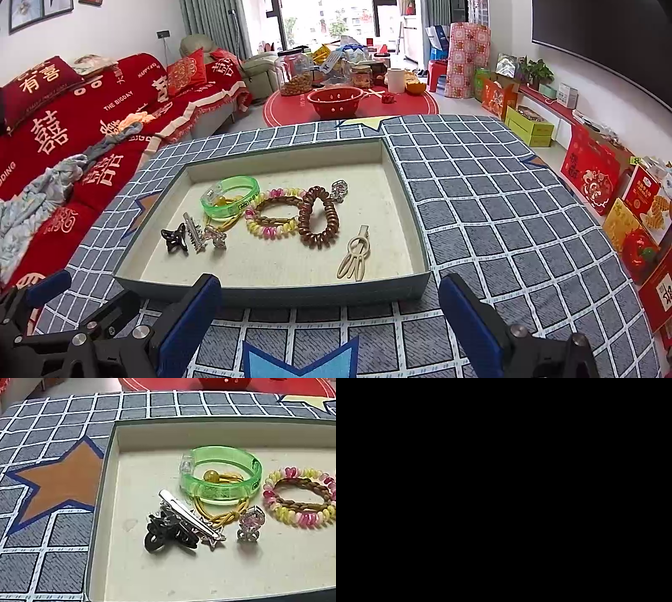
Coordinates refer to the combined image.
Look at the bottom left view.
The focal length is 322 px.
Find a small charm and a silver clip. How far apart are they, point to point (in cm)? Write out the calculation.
Small charm: pixel (251, 522), depth ≈ 20.9 cm
Silver clip: pixel (188, 518), depth ≈ 23.5 cm
Gap across the image ≈ 4.1 cm
Depth gap = 23.5 - 20.9 = 2.6 cm
Straight-line distance = √(gap across the image² + depth gap²) = √(4.1² + 2.6²) = 4.9 cm
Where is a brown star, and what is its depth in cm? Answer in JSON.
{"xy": [61, 484], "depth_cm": 29.4}
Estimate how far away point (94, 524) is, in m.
0.202
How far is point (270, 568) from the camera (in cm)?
20.8
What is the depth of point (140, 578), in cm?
20.9
